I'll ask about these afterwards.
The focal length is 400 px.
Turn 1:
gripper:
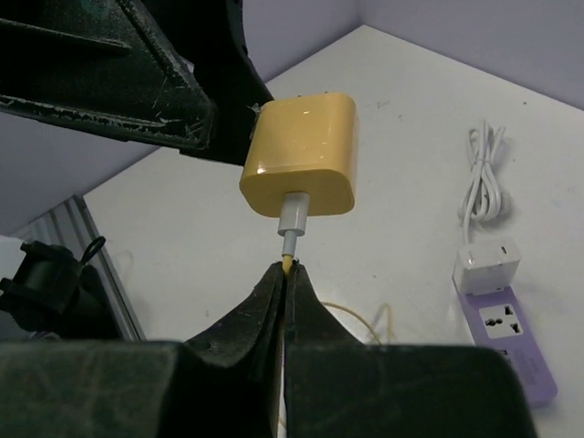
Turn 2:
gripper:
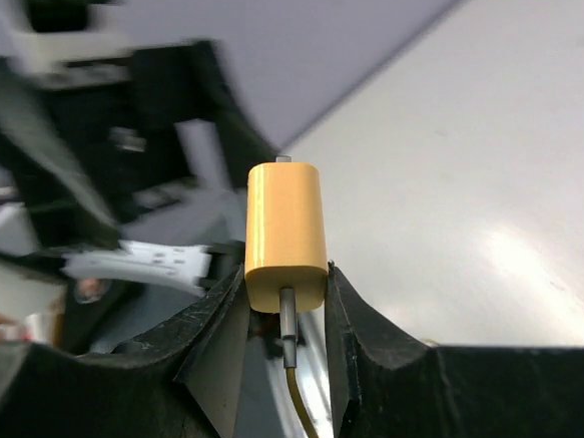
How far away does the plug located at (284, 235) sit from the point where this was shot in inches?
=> The plug located at (284, 235) sits about 5.1 in away.
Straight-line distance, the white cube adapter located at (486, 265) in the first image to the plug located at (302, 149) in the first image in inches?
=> It comes to 12.2 in.
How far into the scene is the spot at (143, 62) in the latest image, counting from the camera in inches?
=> About 9.7 in.
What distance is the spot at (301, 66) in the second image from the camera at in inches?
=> 27.7 in from the camera.
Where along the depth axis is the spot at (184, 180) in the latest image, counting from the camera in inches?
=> Estimated at 10.7 in.
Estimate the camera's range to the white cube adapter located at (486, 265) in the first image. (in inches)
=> Depth: 14.9 in.
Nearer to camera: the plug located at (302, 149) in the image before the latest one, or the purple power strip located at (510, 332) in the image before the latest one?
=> The plug, I think.
